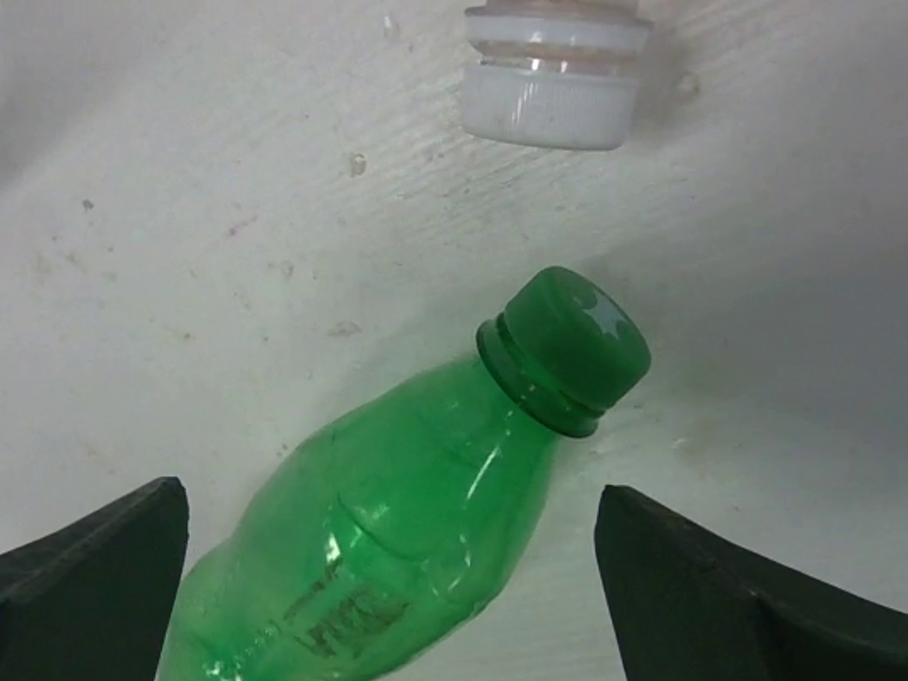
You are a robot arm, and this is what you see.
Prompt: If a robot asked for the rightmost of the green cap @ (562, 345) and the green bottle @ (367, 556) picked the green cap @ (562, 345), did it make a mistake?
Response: no

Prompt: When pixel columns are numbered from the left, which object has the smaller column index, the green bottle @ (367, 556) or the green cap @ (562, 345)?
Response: the green bottle

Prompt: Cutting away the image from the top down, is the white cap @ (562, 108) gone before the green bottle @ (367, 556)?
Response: yes

